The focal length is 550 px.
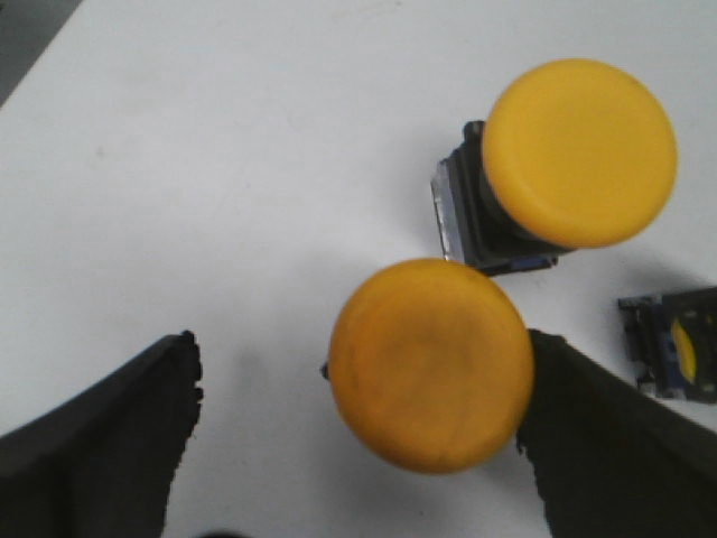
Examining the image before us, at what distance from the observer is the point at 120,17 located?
0.626 feet

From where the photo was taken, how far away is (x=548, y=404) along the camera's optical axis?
0.105 m

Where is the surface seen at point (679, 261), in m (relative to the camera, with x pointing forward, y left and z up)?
(0.186, -0.107, -0.006)

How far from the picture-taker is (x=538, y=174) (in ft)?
0.354

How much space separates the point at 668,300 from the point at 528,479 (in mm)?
68

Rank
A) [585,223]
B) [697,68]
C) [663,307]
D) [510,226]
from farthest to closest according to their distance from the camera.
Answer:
[697,68] > [663,307] > [510,226] > [585,223]

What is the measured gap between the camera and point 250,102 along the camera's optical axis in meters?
0.188

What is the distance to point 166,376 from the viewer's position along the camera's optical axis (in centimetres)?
10.3

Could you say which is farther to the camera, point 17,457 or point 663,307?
point 663,307

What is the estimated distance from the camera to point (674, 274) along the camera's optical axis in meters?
0.185

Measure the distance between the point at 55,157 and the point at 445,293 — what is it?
145 mm

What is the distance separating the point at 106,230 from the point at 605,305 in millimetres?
164

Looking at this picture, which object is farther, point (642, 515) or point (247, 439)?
point (247, 439)

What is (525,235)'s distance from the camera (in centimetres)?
13.0

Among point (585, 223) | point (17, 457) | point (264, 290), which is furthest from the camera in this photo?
point (264, 290)

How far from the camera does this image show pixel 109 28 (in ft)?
0.623

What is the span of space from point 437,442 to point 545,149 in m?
0.059

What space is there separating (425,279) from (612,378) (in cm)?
3.5

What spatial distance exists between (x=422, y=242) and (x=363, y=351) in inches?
3.43

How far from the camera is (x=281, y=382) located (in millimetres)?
172

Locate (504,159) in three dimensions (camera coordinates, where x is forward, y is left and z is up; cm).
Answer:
(10.9, -2.9, 1.7)

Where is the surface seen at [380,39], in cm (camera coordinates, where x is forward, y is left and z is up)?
(19.4, -0.7, 7.2)

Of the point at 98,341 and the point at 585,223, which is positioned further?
the point at 98,341
